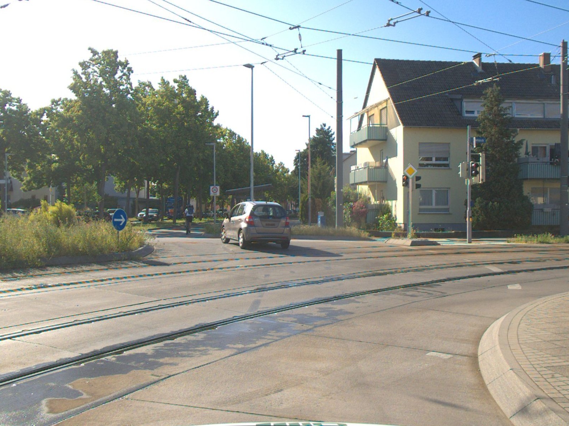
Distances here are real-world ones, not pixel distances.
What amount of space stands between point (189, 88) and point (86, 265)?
41155 mm

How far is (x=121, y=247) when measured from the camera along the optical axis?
51.2 ft

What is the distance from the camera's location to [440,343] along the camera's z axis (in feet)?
21.5

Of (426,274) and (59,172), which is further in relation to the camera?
(59,172)

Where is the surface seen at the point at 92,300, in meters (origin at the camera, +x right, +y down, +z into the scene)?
(-3.08, 1.34, 9.15)

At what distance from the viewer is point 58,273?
1234 centimetres

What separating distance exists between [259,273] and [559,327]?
7.13 m

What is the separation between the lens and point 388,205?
130 ft

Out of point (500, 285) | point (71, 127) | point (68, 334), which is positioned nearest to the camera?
point (68, 334)

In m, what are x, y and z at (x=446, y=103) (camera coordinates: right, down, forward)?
(10.78, -6.93, 38.41)

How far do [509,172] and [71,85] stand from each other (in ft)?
107

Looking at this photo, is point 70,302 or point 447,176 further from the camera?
point 447,176

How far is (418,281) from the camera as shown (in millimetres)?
11559

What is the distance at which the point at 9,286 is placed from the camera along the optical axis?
10.3 meters

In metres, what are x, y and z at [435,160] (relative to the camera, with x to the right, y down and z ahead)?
(9.63, -3.20, 37.02)

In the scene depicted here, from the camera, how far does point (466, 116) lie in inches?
1479

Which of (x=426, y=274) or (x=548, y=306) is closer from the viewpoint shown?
(x=548, y=306)

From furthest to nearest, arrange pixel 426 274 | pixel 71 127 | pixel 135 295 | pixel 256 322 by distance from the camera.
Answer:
pixel 71 127 > pixel 426 274 > pixel 135 295 > pixel 256 322

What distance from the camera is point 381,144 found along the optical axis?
41.2m

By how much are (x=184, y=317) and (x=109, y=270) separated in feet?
18.6

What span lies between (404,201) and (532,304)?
28.7m

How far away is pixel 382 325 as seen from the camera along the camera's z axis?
7565mm

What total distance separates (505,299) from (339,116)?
23633mm
